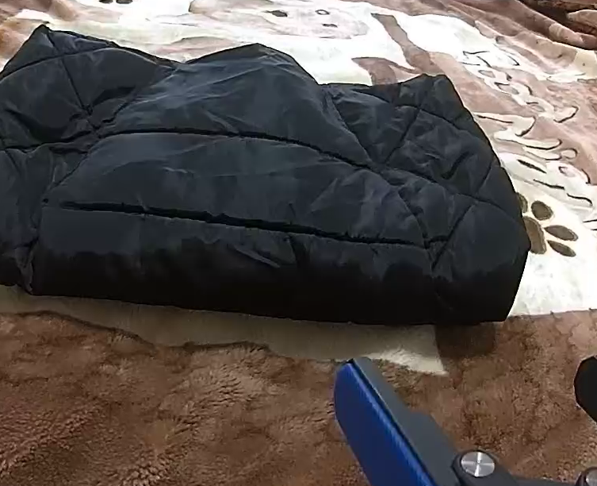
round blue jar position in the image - no round blue jar in this image
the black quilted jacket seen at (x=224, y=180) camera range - 39 cm
